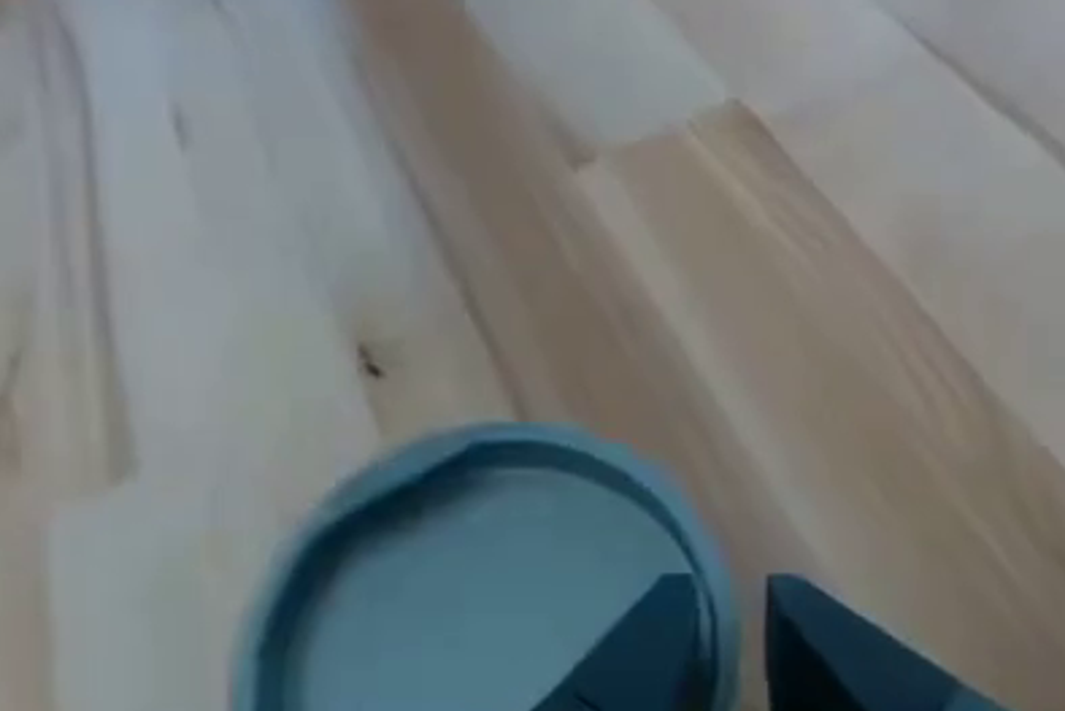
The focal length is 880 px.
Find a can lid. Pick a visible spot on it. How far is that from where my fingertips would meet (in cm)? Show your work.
Where the fingertips would meet: pixel (728, 616), depth ≈ 11.0 cm
Can lid: pixel (479, 552), depth ≈ 12.3 cm
Forward = object depth − fingertip depth = 12.3 − 11.0 = 1.3 cm
Right of the fingertips ≈ -3.3 cm
Down from the fingertips ≈ -0.7 cm
Distance = √(forward² + right² + down²) = √(1.3² + (-3.3)² + (-0.7)²) = 3.6 cm
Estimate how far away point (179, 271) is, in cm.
20.9
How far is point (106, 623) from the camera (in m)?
0.163
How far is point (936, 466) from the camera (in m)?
0.150
